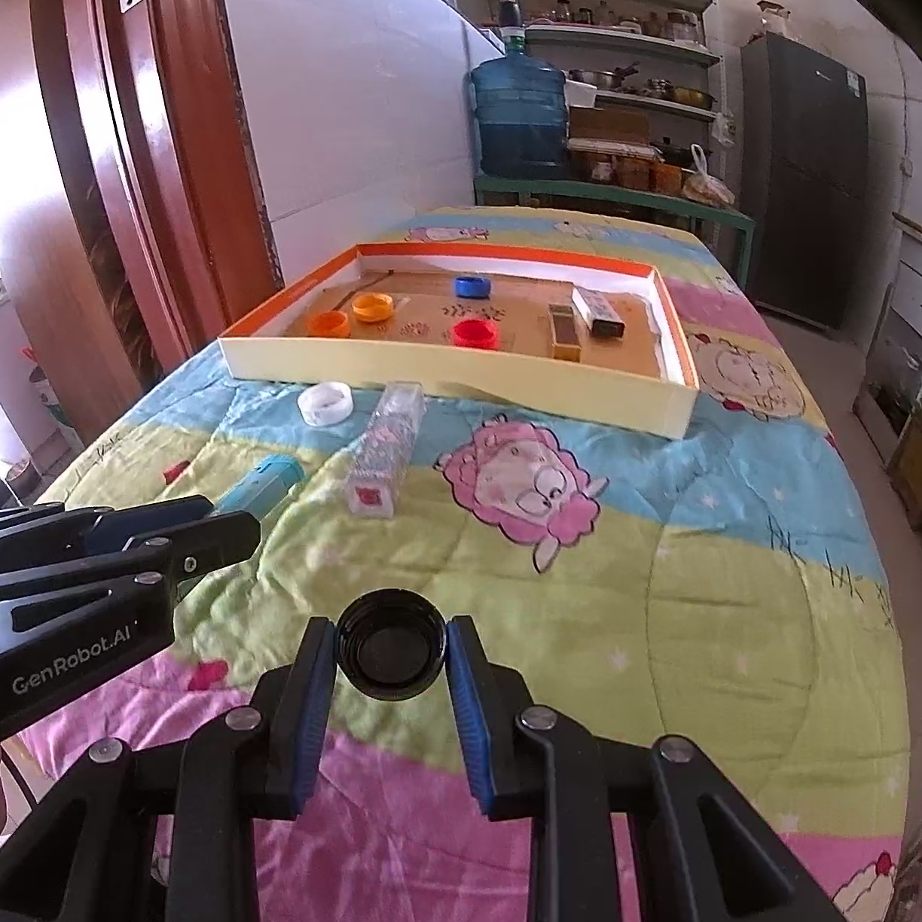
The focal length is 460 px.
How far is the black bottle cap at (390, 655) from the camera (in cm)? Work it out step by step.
Actual size: about 2.9 cm
Opposite edges: (390, 589), (390, 701)
Apparent size = 701 - 589 = 112 px
Distance = focal length * actual size / apparent size = 460 * 2.9 / 112 = 11.9 cm
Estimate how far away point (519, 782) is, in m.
0.07
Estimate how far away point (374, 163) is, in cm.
55.8
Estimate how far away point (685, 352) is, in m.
0.22
